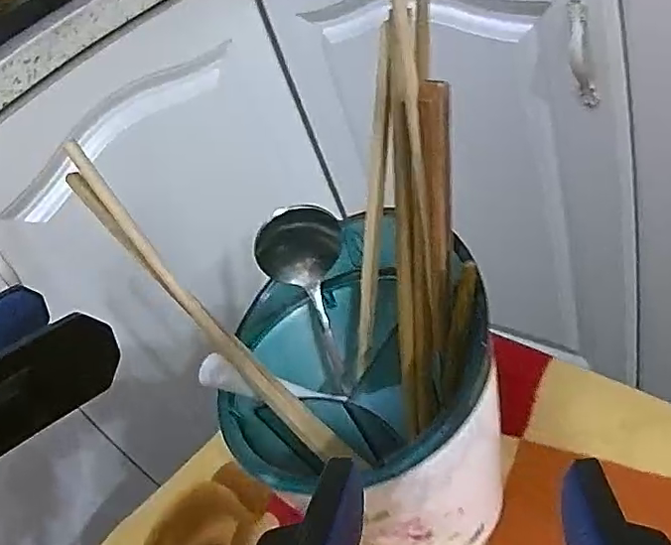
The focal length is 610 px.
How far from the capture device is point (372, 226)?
265 mm

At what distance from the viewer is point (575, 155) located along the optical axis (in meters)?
0.568

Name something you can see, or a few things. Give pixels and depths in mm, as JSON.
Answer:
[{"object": "teal insert", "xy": [452, 444], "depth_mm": 207}, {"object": "metal spoon", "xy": [299, 249], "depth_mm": 272}]

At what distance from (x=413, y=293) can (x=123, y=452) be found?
1.925 ft

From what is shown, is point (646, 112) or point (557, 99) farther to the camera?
point (557, 99)

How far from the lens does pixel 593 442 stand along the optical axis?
0.978 feet

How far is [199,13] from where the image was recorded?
657 millimetres

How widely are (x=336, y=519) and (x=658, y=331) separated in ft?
2.185

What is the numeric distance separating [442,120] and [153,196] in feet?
1.740

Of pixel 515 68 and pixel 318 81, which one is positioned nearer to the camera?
pixel 515 68

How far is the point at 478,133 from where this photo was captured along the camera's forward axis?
0.636 metres

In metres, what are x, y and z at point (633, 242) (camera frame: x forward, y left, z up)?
(0.589, -0.311, 0.035)

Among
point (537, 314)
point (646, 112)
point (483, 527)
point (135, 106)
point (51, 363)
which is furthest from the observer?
point (537, 314)

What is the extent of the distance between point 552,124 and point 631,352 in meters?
0.334

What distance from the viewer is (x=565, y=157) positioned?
58.0 centimetres

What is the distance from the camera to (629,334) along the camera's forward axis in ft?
2.243

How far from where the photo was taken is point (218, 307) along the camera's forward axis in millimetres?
789

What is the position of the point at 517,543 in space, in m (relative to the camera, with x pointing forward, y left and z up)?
(0.273, -0.087, -0.135)
